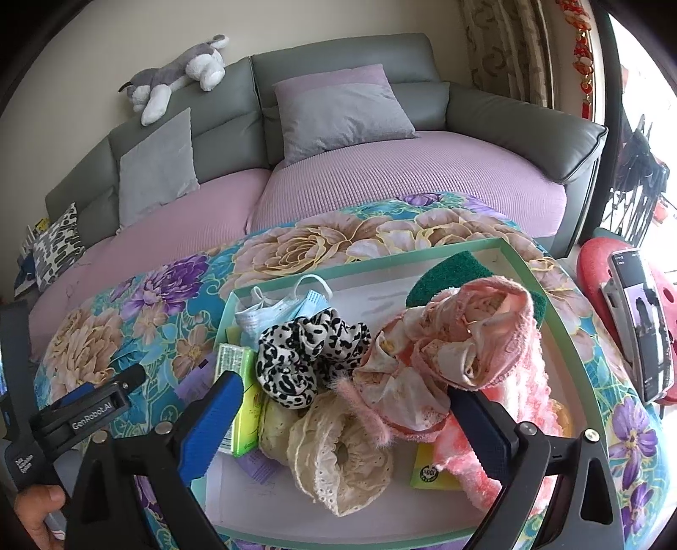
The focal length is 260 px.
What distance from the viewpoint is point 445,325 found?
0.101 metres

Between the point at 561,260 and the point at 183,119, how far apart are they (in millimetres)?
1475

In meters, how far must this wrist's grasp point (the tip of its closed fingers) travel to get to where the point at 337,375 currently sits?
0.035

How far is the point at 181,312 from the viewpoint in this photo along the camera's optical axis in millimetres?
306

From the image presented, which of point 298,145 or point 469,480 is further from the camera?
point 298,145

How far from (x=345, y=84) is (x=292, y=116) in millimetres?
207

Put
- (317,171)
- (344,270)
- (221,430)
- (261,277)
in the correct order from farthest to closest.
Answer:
(317,171), (261,277), (344,270), (221,430)

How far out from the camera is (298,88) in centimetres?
63.9

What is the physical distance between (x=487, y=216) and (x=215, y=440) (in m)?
0.395

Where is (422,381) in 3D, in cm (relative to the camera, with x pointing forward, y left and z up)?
(10.1, -3.3, -3.4)

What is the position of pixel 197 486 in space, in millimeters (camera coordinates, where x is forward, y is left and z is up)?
(135, 110, -141)

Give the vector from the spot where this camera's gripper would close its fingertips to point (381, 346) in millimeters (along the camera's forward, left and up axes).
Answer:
(-7, -17, 14)

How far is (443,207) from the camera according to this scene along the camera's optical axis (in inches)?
13.89

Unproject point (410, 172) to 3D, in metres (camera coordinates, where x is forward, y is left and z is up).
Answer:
(0.480, -0.138, 0.260)

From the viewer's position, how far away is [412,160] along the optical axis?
524 millimetres

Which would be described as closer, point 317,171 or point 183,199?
point 317,171

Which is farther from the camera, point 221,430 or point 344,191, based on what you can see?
point 344,191

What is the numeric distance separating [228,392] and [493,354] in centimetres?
10.4

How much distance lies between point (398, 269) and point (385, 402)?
163 millimetres

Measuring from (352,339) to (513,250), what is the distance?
0.183 m

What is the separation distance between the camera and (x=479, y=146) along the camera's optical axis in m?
0.576

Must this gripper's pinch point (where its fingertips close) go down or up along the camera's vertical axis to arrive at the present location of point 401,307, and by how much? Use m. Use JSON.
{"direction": "up", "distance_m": 0.029}

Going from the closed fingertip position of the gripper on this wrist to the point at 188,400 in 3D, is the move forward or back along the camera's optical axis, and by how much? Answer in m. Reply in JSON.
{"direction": "forward", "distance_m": 0.039}

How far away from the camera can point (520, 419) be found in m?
0.114

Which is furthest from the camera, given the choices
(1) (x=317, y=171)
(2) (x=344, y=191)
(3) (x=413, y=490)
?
(1) (x=317, y=171)

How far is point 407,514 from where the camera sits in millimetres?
123

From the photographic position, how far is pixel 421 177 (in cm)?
46.4
